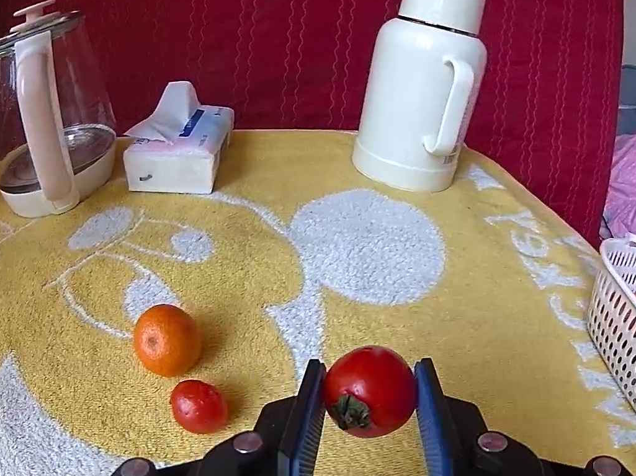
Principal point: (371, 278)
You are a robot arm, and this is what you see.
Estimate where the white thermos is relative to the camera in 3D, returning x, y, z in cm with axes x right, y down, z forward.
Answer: 5.3, -18.8, 33.9
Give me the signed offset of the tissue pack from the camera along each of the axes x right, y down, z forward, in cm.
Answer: -17.2, -11.3, 30.8
